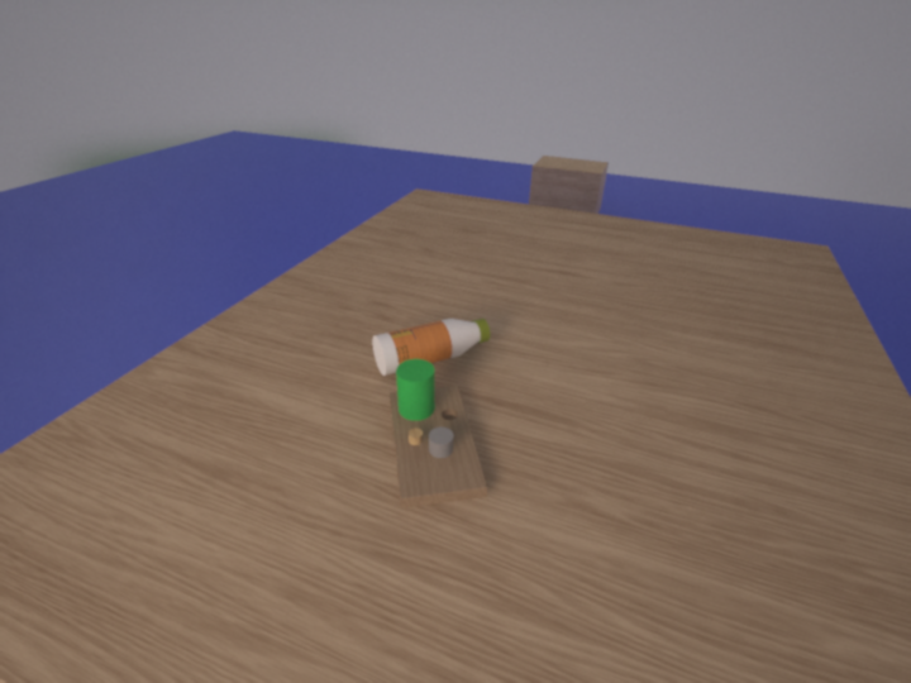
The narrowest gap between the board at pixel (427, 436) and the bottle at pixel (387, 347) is 3 cm.
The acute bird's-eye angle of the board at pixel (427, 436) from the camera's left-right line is 80°.
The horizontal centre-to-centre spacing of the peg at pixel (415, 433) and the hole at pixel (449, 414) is 5 cm.
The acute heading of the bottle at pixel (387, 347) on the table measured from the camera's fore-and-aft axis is 64°.
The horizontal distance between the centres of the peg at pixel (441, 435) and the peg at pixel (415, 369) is 6 cm.
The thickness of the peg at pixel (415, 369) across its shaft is 4 cm.
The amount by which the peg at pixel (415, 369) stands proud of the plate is 5 cm.
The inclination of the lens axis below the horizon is 33°.
